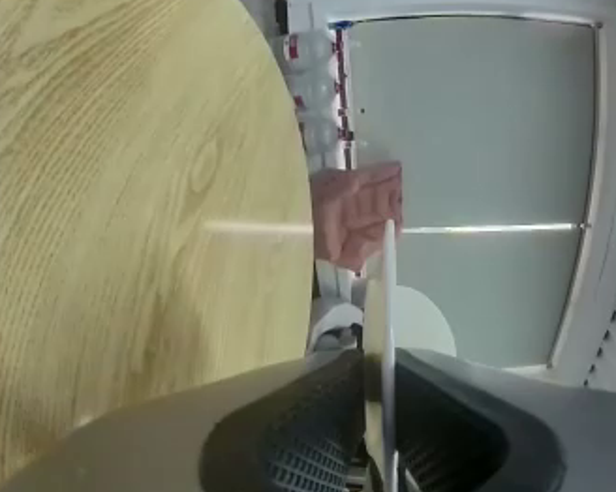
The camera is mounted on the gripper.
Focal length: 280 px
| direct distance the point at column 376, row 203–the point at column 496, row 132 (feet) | 3.5 |
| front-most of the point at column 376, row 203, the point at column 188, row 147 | point at column 188, row 147 |
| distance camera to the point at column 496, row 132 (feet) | 5.5 |
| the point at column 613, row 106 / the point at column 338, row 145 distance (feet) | 7.0 |
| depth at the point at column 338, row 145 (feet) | 5.9 |
